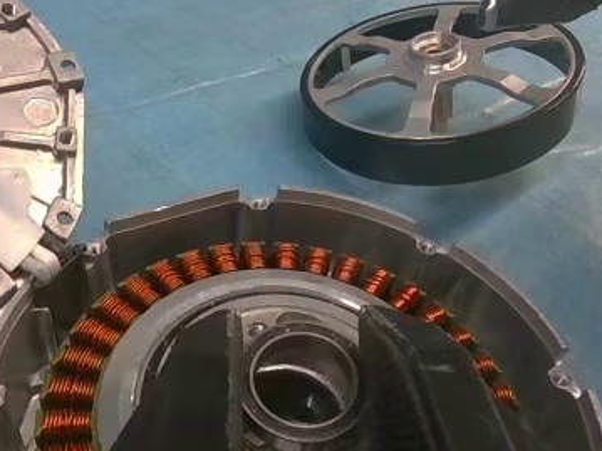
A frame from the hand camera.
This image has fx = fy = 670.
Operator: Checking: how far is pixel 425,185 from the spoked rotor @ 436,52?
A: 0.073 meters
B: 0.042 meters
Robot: B
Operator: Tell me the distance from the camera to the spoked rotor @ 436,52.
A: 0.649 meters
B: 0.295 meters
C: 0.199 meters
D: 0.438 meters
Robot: C
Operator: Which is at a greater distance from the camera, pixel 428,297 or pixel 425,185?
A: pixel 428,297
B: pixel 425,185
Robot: B
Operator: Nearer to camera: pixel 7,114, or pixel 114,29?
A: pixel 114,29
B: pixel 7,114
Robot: B
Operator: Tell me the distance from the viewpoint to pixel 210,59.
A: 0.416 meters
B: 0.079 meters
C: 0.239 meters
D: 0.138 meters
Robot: C
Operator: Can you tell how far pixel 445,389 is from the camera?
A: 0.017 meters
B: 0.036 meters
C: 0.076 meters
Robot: C
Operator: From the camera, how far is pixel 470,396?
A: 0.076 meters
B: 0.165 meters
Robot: A
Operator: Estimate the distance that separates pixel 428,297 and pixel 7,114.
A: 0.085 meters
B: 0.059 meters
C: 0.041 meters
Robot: A
